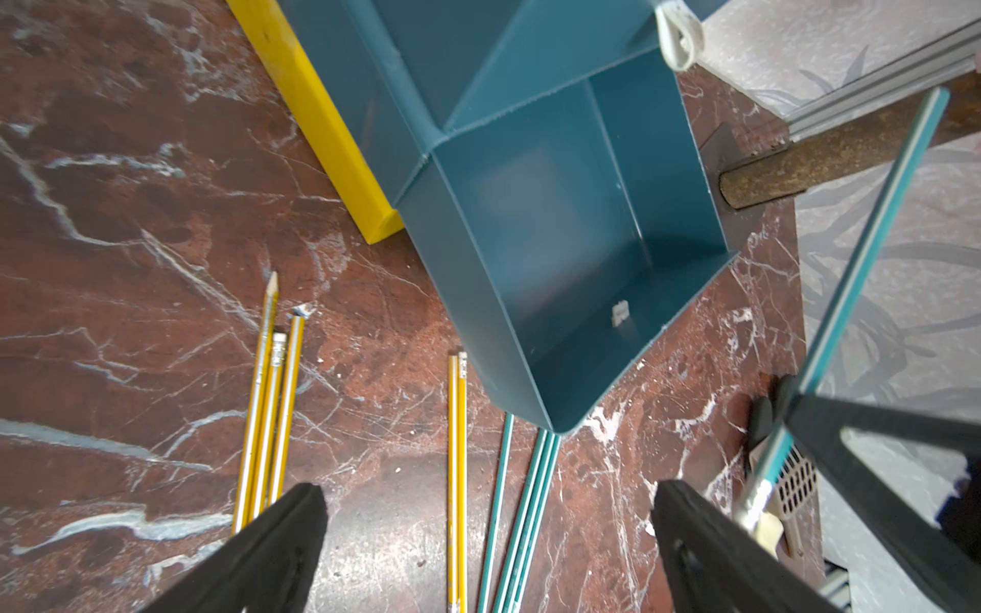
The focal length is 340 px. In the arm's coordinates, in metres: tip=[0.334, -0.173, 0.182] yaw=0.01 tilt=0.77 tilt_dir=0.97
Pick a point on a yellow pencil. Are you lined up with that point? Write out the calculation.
Yellow pencil: pixel (243, 496)
Spot straight below the gripper: (372, 413)
Offset right in the picture ≈ -0.072 m
Offset up in the picture ≈ -0.039 m
Picture right, in the arm's axes = (cos(yaw), sin(yaw)) = (cos(0.01), sin(0.01)) = (1.000, 0.010)
Picture up, in the arm's axes = (-sin(yaw), cos(yaw)) = (-0.010, 1.000)
Move = offset right × picture right + offset up × picture up = -0.072 × (1.000, 0.010) + (-0.039) × (-0.010, 1.000) = (-0.072, -0.040) m
New position = tip + move = (0.334, -0.173) + (-0.072, -0.040) = (0.262, -0.213) m
Distance to move = √((-0.072)² + (-0.040)²) = 0.082 m
Lined up (within 0.02 m)? 0.082 ≥ 0.02, so no
